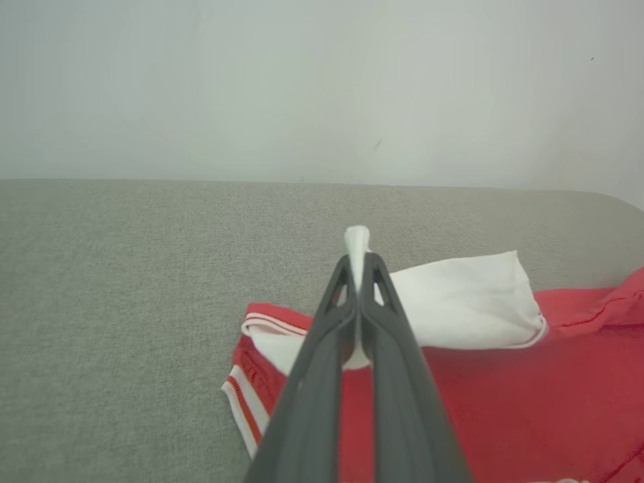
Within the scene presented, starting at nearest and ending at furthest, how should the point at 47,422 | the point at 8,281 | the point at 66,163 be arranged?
the point at 47,422, the point at 8,281, the point at 66,163

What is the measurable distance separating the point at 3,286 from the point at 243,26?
0.375 m

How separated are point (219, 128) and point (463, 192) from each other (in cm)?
35.7

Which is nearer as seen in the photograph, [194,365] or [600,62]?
[194,365]

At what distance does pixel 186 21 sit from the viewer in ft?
1.331

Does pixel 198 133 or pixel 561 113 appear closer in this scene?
pixel 198 133

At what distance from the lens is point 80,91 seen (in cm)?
42.2

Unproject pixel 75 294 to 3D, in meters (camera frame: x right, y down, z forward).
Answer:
(-0.154, 0.033, 0.214)

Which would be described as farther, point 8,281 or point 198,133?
point 198,133

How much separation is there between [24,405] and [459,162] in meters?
0.645

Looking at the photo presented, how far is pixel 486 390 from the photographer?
0.194 meters

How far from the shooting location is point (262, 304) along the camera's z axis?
22.1 cm

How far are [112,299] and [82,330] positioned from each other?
2.5 centimetres

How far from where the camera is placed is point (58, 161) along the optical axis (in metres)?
0.460

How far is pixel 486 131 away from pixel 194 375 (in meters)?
0.616

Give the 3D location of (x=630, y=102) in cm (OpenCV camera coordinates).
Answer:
(65.8, -30.0, 61.9)

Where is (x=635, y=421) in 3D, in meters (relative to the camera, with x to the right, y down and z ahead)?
(0.210, 0.121, 0.184)

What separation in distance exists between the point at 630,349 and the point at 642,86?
694mm

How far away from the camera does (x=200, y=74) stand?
439 mm

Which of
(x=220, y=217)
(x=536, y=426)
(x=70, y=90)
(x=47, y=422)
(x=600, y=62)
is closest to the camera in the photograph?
(x=47, y=422)

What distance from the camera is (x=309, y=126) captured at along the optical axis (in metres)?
0.508

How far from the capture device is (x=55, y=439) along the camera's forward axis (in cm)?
15.0

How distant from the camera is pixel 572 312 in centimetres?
25.0
